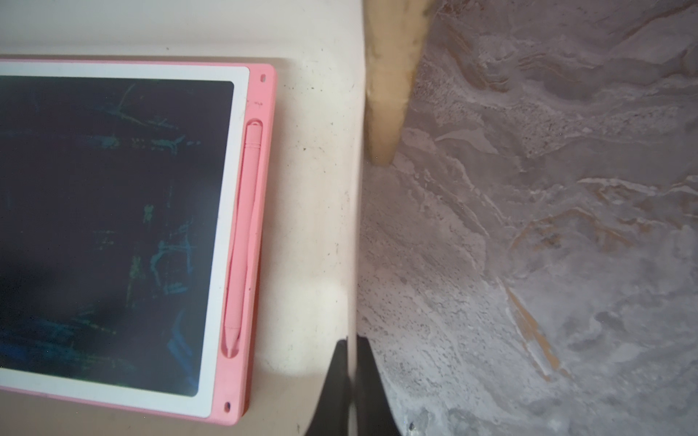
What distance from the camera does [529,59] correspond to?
15.5 centimetres

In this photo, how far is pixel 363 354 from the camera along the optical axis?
8.2 cm

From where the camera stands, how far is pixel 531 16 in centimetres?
15.7

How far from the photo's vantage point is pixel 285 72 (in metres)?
0.155

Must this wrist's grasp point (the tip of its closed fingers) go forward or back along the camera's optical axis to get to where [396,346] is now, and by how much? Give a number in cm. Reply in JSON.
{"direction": "forward", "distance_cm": 5.3}

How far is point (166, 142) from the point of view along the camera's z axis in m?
0.138

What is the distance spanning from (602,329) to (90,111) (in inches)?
12.49

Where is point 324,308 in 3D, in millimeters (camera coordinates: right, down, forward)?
(-15, 54, 149)

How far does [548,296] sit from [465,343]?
2.13 inches

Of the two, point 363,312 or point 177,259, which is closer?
point 177,259

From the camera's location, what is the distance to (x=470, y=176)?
0.152 m

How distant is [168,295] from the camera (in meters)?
0.129

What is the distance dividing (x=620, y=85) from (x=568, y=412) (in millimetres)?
182

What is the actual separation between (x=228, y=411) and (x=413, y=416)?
0.103 meters

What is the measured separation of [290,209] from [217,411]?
0.105 m

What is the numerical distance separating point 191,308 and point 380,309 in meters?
0.105

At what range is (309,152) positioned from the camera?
0.508 feet

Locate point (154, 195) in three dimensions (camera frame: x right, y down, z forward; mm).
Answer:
(-108, -10, 135)

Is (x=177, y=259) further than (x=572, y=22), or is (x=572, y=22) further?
(x=572, y=22)

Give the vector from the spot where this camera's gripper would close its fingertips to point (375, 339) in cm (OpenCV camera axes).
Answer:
(1.6, 2.0, 5.4)

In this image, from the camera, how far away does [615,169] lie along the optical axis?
0.474 feet

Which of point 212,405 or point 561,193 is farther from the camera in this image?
point 561,193

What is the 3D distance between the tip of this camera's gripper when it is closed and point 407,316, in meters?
0.065

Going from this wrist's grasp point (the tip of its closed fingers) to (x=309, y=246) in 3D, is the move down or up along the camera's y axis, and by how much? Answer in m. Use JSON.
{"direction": "up", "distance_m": 0.032}

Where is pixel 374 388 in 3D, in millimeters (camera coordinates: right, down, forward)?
(7, 44, 67)
